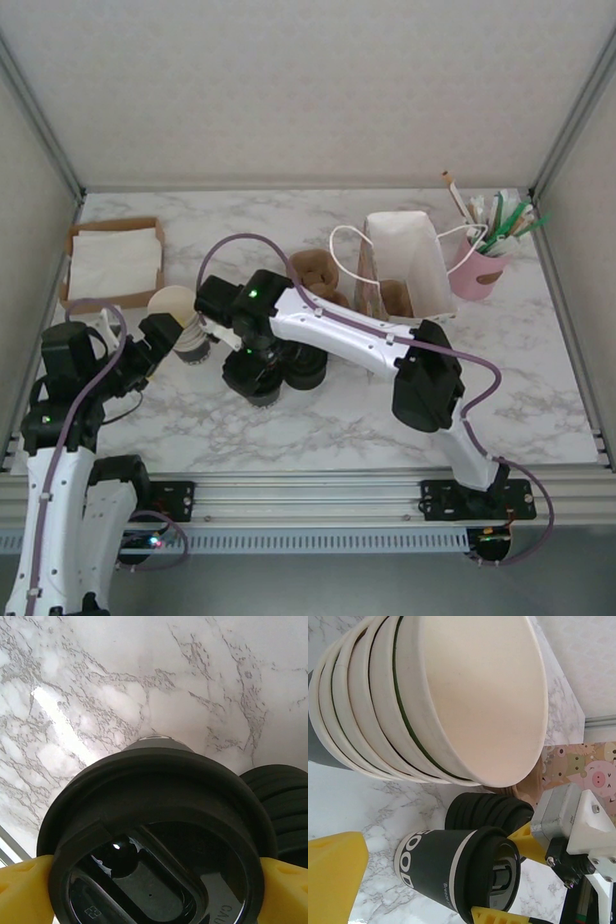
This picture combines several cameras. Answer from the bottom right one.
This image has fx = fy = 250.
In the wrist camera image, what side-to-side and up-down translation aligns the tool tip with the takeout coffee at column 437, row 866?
0.051 m to the left; 0.116 m down
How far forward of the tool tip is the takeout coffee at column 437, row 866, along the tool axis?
about 0.084 m
